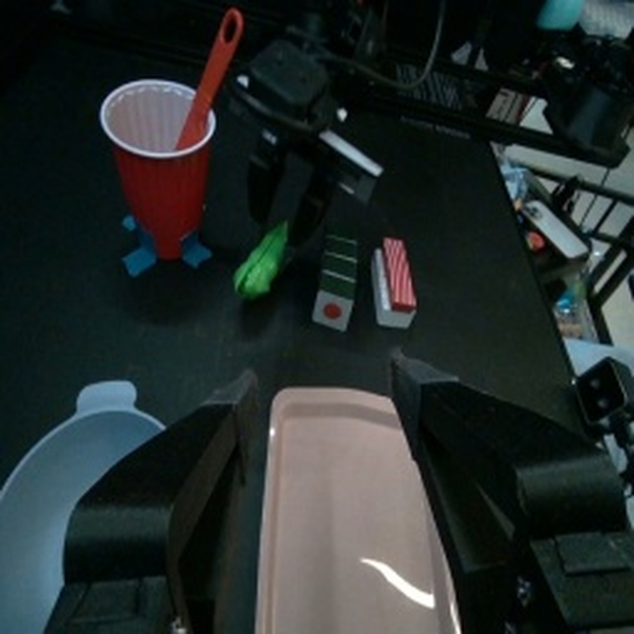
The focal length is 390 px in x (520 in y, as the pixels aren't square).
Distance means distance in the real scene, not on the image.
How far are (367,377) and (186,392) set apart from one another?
17.4cm

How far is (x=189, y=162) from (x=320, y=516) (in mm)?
262

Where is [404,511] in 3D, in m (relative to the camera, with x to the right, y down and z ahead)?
(0.075, 0.124, 0.335)

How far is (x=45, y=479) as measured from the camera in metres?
0.260

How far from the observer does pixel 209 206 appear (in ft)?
1.532

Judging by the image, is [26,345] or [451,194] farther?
[451,194]

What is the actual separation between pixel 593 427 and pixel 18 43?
82.3 centimetres

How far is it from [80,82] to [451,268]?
543mm

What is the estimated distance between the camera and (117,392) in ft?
0.914

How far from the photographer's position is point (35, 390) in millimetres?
327

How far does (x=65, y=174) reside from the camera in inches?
17.71

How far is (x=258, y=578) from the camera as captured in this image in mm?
288

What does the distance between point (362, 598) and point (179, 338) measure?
23.8 cm

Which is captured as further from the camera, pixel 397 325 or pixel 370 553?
pixel 397 325

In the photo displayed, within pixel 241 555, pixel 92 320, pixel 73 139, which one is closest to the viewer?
pixel 241 555

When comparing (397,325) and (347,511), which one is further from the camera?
(397,325)

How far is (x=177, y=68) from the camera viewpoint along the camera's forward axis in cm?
60.0

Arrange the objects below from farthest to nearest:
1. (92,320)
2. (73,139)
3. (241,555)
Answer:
(73,139) → (92,320) → (241,555)

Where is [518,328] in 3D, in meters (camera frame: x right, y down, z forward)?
(0.242, 0.007, 0.466)

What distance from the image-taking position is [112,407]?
0.888 ft

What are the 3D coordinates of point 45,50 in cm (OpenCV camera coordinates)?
(-39.6, -29.3, 55.8)

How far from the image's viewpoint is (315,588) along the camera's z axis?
29.4cm

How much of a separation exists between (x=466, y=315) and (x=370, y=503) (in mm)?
220
